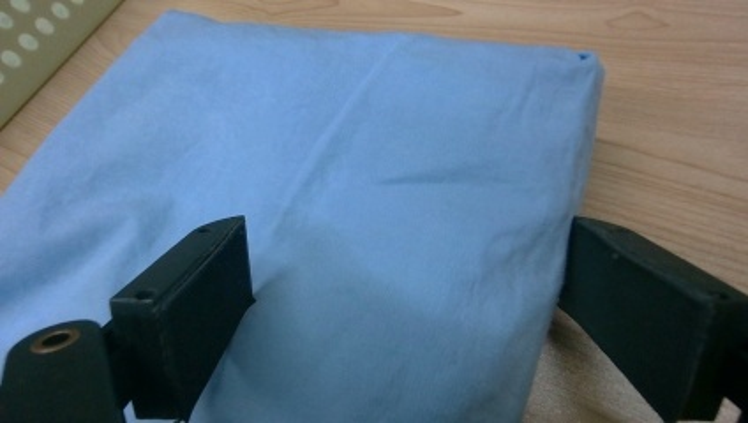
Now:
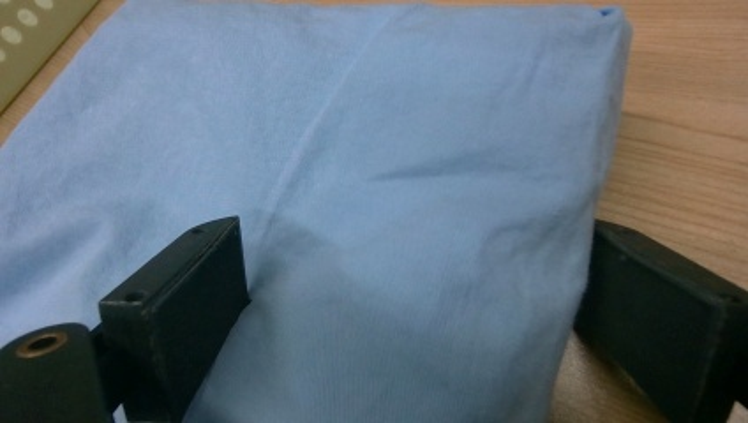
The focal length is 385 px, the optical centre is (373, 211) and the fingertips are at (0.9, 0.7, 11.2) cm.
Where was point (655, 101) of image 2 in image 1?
[623, 130]
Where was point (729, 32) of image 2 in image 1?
[685, 74]
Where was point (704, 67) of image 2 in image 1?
[664, 104]
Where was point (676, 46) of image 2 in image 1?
[642, 84]
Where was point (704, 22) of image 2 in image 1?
[665, 64]
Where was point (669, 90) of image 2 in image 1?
[635, 122]
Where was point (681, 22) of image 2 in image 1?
[647, 63]
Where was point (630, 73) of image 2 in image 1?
[603, 107]
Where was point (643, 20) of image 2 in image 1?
[615, 60]
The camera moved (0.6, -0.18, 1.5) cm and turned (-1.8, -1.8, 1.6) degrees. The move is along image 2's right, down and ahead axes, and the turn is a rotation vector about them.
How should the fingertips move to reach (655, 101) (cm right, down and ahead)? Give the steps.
In image 1: (623, 130)
Lens distortion: small
Corrected for the turn = (623, 130) rotated by (1.8, 1.8, -1.6) degrees = (640, 108)
Parallax in x = 640 - 655 = -15 px
Pixels from centre = 640 - 373 = 267 px
Depth = (focal length * move right - pixels from centre * move ahead) / parallax = (385 * 0.6 - 267 * 1.5) / (-15) = (231 - 400.5) / (-15) = -169.5 / (-15) = 11.3 cm
Right of the camera = (x - centre x) * depth / focal length = (655 - 373) * 11.3 / 385 = 8.3 cm
Down from the camera = (y - centre y) * depth / focal length = (101 - 211) * 11.3 / 385 = -3.2 cm
From the fingertips = (right, down, depth) - fingertips = (8.3, -3.2, 11.3) - (0.9, 0.7, 11.2) = (7.4, -3.9, 0.1) cm
Would the fingertips close on that exact spot? no
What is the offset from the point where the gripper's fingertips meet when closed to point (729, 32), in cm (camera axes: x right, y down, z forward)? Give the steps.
In image 1: (685, 74)
Lens distortion: small, but the parallax is too slight for a reliable depth
Depth by eye ~ 12.0 cm
Right of the camera = (x - centre x) * depth / focal length = (729 - 373) * 12.0 / 385 = 11.1 cm
Down from the camera = (y - centre y) * depth / focal length = (32 - 211) * 12.0 / 385 = -5.6 cm
From the fingertips = (right, down, depth) - fingertips = (11.1, -5.6, 12.0) - (0.9, 0.7, 11.2) = (10.2, -6.3, 0.8) cm
Would the fingertips close on that exact spot? no
